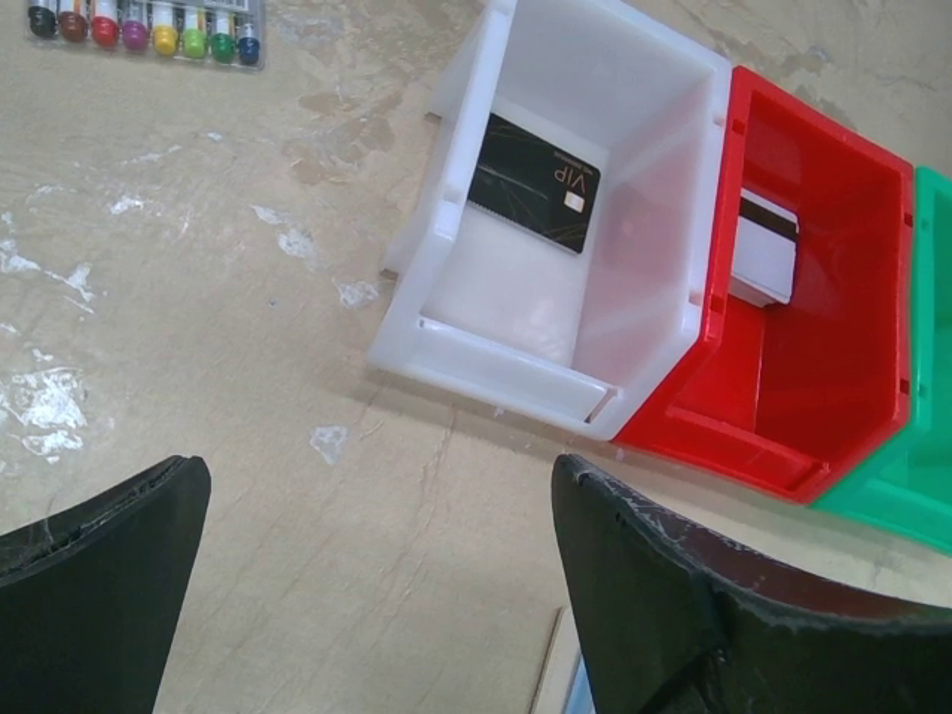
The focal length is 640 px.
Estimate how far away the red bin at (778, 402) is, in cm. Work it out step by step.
Actual span ≈ 18.2 cm
Edge pixels: (744, 482), (855, 135)
Span in the image = √((855 - 744)² + (482 - 135)²) = 364 px
Distance from the camera = focal length · actual span / span in the image = 640 · 18.2 / 364 = 32.0 cm
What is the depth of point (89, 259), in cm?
26.2
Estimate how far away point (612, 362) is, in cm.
29.3
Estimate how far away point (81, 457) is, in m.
0.247
